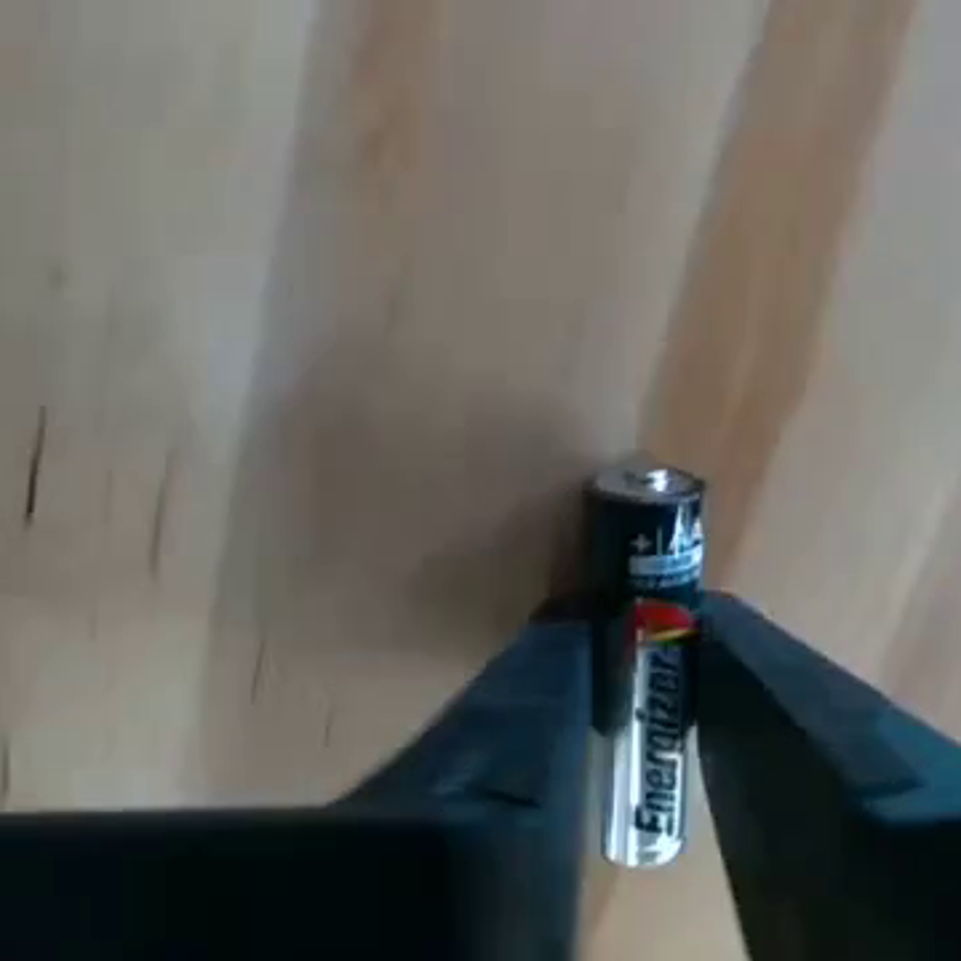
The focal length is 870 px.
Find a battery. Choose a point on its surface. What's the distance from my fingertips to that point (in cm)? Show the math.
Where the fingertips would meet: pixel (650, 628), depth ≈ 10.9 cm
Battery: pixel (642, 495), depth ≈ 9.5 cm
Ahead = object depth - fingertip depth = 9.5 - 10.9 = -1.4 cm
Right of the fingertips ≈ -0.2 cm
Down from the fingertips ≈ -1.7 cm
Straight-line distance = √(ahead² + right² + down²) = √((-1.4)² + (-0.2)² + (-1.7)²) = 2.2 cm
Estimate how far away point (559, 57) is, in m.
0.088
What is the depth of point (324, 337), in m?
0.093
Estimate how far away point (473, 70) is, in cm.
8.7
